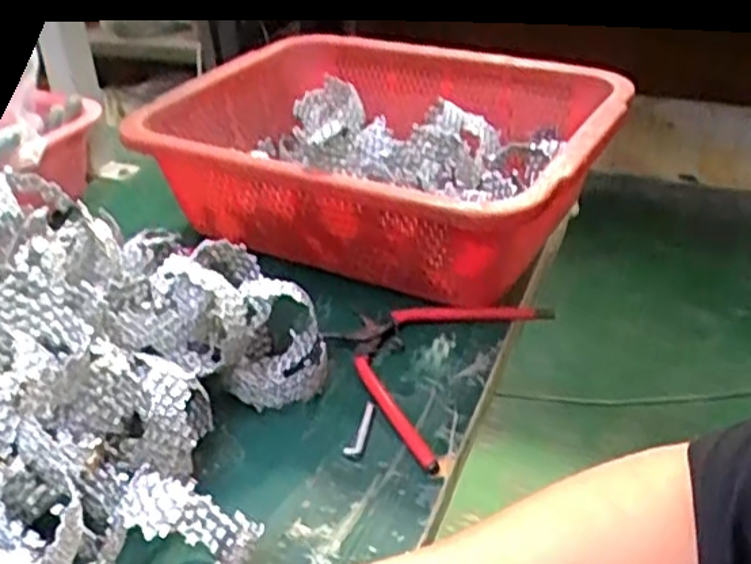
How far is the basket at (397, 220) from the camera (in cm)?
62.6
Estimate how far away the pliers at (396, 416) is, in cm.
50.7
